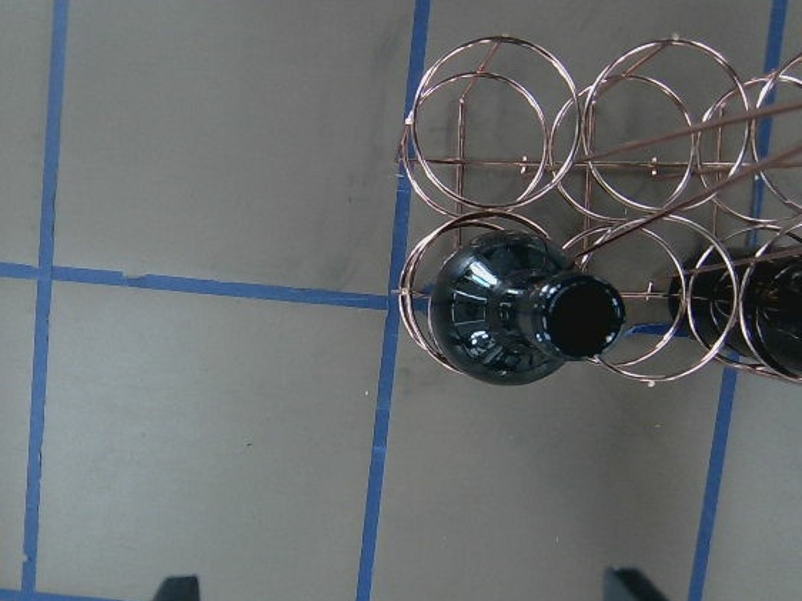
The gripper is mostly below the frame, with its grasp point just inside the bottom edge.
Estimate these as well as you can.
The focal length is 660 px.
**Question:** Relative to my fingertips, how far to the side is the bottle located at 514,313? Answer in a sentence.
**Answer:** It comes to 2.0 inches to the right.

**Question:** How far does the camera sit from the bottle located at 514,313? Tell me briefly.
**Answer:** 10.0 inches from the camera.

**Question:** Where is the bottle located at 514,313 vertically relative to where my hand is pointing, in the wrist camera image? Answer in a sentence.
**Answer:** Move 2.4 inches up.

